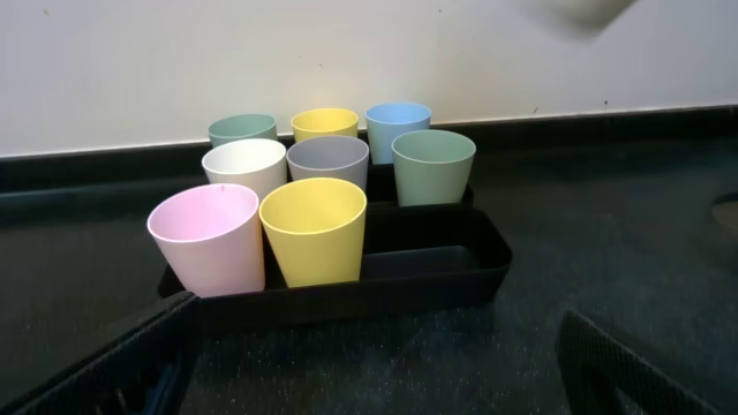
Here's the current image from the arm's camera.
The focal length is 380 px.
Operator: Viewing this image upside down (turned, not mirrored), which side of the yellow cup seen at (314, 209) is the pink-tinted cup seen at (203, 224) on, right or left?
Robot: right
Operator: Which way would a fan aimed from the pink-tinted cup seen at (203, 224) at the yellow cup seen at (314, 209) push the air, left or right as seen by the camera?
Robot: right
